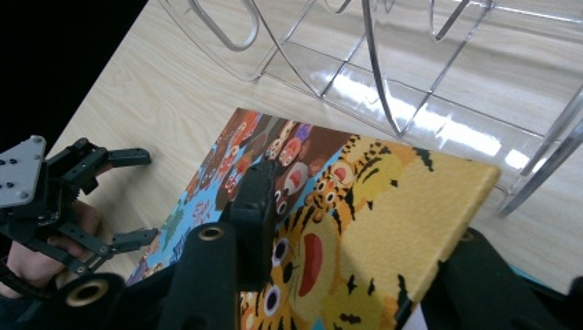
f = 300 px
Can you see whether the spot at 289,264 or the spot at 546,28 is farther from the camera? The spot at 546,28 is the more distant one.
Where along the depth axis is the spot at 30,227, counting from the camera? No need to be exact. Roughly 256 mm from the viewpoint.
The spot at 377,213 is how far from the camera? No need to be exact. Approximately 78 mm.
Quick one: depth of the spot at 396,288? No need to be exact. 63 mm or so.
